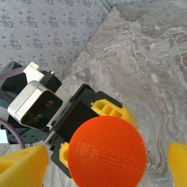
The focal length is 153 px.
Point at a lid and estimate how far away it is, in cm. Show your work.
Location: (107, 150)
Edges: (67, 151), (145, 151)
Size in the image = 145 - 67 = 78 px
Real size: about 4.9 cm
Distance from the camera = focal length * real size / size in the image = 153 * 4.9 / 78 = 9.6 cm
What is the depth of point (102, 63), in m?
0.560
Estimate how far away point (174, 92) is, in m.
0.331
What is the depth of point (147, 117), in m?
0.346
